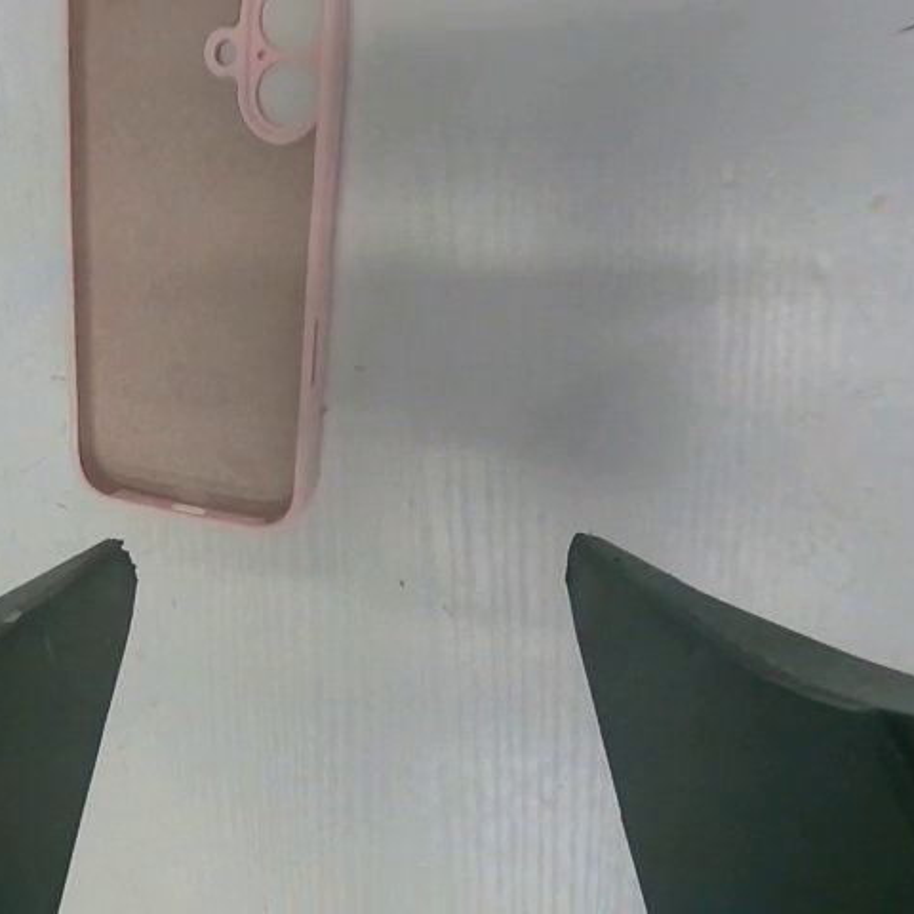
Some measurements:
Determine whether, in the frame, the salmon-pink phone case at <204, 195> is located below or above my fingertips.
above
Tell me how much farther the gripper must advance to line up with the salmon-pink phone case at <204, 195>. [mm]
117
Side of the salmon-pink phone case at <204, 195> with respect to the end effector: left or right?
left
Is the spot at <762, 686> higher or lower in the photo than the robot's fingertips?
lower
